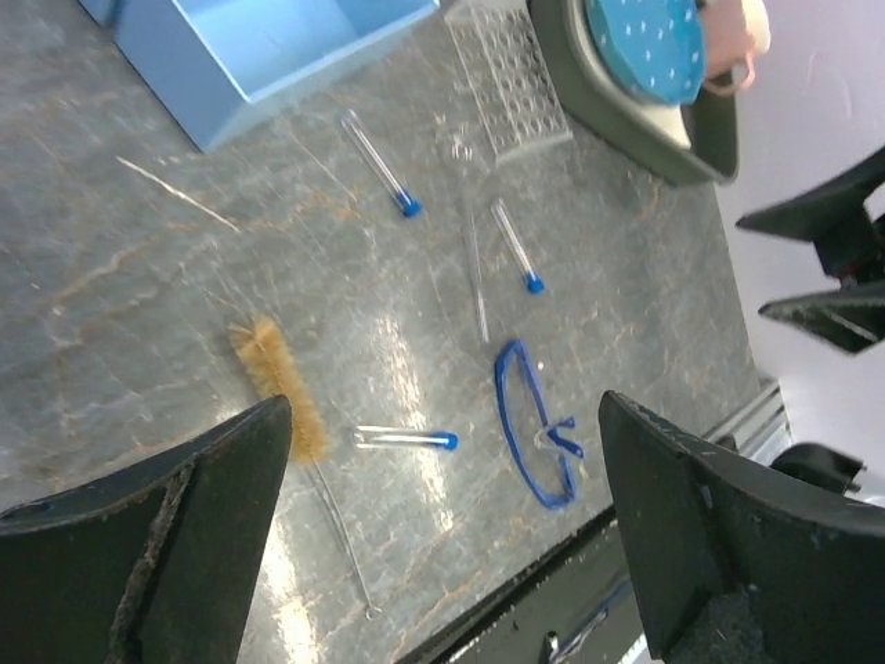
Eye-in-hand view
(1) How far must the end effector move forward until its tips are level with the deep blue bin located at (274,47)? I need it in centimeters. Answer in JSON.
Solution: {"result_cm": 28.4}
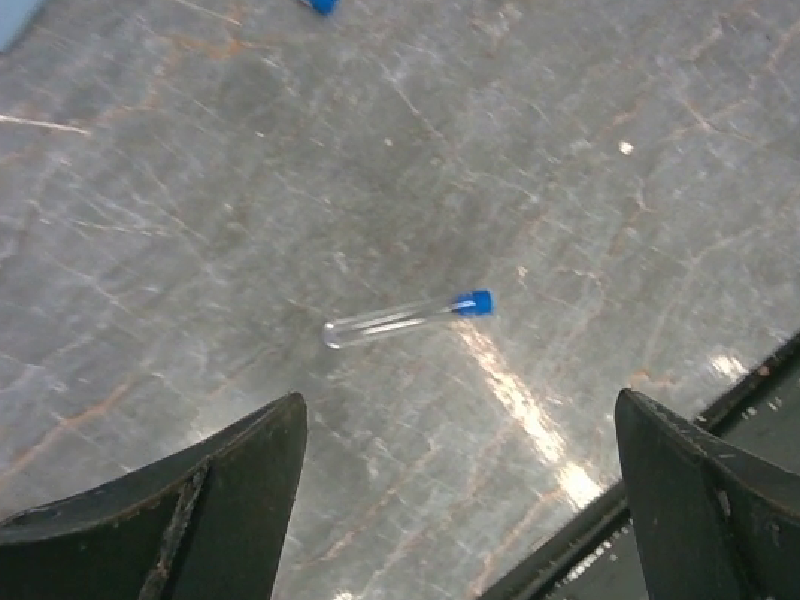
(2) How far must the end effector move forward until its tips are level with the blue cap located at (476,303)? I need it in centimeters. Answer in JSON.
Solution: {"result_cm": 11.9}
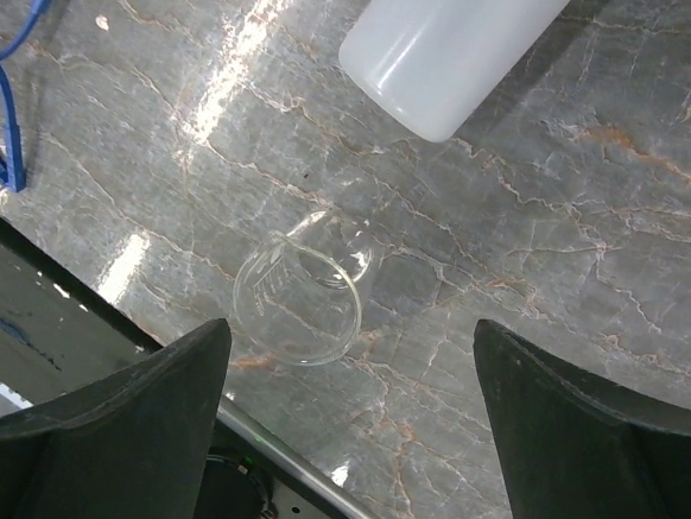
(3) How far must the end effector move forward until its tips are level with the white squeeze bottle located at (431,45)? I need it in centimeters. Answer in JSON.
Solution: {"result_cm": 8.8}
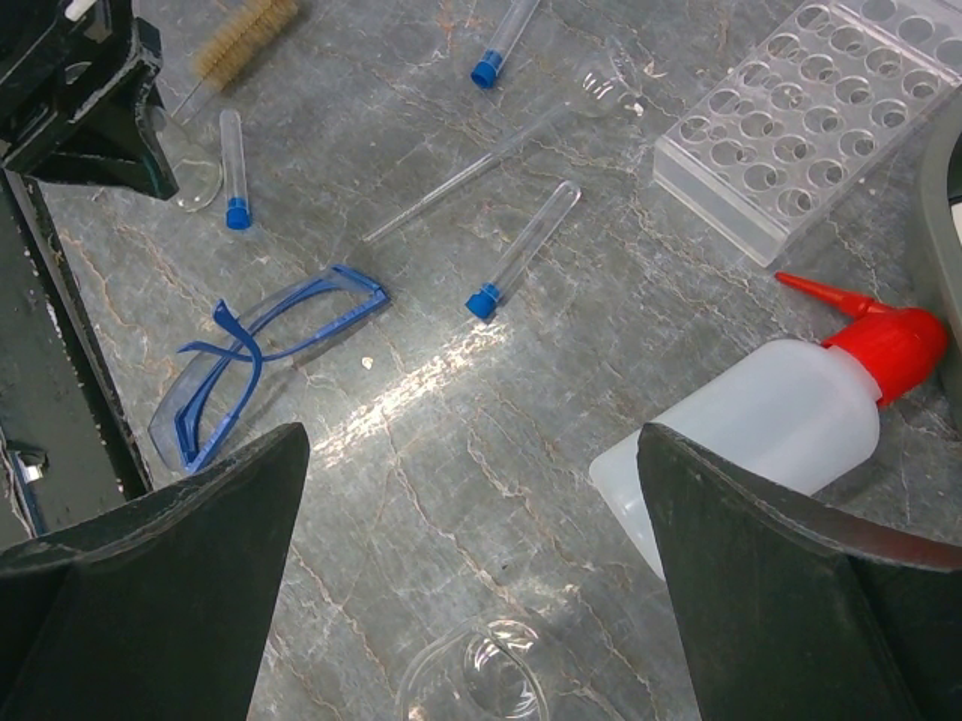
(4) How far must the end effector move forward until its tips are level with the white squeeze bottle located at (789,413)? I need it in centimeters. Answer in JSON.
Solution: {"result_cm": 4.9}
